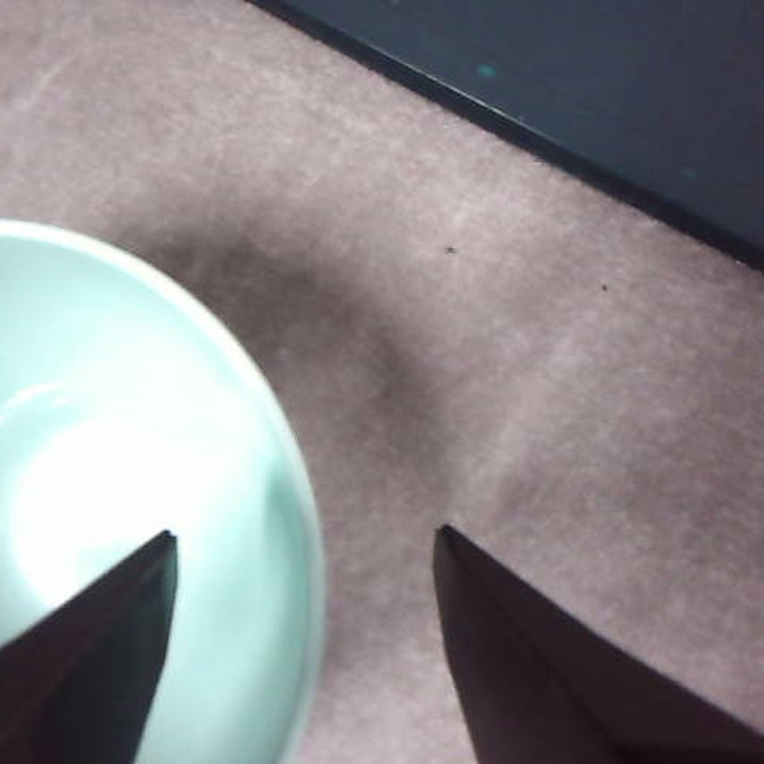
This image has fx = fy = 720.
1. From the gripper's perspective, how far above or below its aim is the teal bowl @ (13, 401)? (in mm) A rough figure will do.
up 8
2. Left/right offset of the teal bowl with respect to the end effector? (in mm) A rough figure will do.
left 67
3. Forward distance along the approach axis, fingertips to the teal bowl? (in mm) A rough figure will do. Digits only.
47
